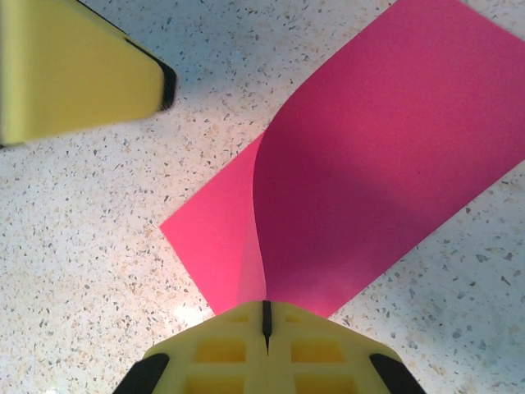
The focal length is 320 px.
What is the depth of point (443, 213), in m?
0.14
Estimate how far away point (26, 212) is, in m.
0.24
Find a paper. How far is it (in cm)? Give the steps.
Location: (407, 123)
Endpoints: (297, 90), (421, 239)
Span in the image = sqrt((421 - 297)^2 + (239 - 90)^2) = 194 px
Physical span ≈ 10.1 cm
Distance from the camera = focal length * physical span / span in the image = 320 * 10.1 / 194 = 16.7 cm
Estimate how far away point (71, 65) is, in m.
0.07
